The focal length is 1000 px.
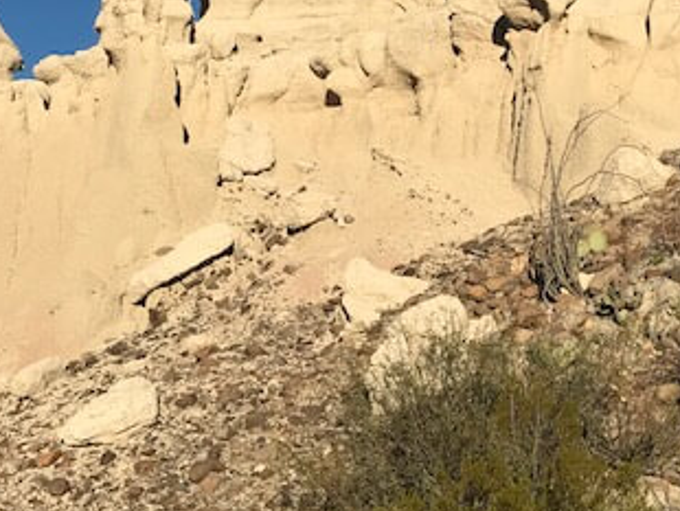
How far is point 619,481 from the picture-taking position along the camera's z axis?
240 inches

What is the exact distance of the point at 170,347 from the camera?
12438 millimetres

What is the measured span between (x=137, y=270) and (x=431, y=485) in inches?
334

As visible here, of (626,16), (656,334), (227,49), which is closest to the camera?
(656,334)

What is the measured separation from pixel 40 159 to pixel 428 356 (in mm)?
9912

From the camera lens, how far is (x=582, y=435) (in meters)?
7.89

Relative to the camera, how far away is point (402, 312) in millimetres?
11395

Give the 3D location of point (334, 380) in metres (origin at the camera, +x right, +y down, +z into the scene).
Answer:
(-0.05, 1.30, 10.58)

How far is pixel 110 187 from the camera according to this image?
1544 cm

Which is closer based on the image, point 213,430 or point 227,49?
point 213,430

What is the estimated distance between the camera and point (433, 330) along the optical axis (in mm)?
10389

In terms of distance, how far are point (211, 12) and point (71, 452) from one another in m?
9.48

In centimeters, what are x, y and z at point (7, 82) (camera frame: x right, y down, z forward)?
(-552, -290, 1724)

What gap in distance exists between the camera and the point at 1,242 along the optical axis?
15.9 metres

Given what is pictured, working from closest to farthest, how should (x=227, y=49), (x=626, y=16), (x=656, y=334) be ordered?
(x=656, y=334) → (x=626, y=16) → (x=227, y=49)

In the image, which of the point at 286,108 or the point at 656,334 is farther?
the point at 286,108

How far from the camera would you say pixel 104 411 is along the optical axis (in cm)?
1061

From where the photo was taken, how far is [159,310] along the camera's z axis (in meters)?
13.9

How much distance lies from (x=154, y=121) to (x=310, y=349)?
5.72m

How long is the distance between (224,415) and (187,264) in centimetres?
392

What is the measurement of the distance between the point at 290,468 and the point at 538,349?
251cm

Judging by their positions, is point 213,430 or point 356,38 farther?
point 356,38

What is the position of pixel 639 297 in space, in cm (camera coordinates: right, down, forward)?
(300, 42, 987)
